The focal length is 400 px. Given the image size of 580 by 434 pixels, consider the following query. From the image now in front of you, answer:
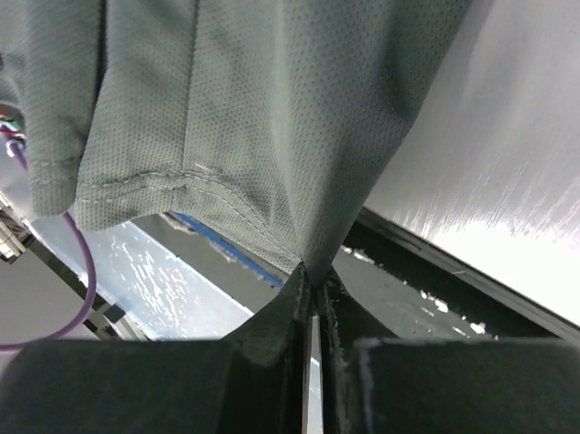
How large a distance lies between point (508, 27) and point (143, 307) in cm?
53.6

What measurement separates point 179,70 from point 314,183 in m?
0.065

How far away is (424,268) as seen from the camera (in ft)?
0.462

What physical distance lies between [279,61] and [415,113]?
0.038m

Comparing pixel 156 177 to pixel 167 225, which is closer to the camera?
pixel 156 177

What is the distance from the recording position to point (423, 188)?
11.6 cm

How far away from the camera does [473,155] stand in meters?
0.099

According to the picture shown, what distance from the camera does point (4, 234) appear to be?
118.0 cm

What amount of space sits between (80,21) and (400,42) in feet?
0.367

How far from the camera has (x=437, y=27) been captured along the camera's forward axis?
8.4 centimetres

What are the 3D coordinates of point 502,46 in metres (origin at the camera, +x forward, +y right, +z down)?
(0.080, 0.045, -0.036)

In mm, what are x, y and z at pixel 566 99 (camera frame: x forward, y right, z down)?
(78, 57, -24)

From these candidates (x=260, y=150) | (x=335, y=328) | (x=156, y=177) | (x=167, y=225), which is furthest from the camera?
(x=167, y=225)

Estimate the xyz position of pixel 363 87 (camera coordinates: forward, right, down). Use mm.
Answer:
(93, 17, -30)

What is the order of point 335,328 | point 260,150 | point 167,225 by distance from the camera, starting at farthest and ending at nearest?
1. point 167,225
2. point 260,150
3. point 335,328

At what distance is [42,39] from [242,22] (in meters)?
0.075

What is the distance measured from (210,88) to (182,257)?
173 mm

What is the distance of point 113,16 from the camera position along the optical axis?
132 millimetres

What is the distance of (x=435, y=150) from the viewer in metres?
0.106

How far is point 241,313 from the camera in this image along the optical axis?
11.25 inches

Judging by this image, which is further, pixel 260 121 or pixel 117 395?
pixel 260 121

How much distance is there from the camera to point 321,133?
0.101 metres

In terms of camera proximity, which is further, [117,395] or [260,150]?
[260,150]
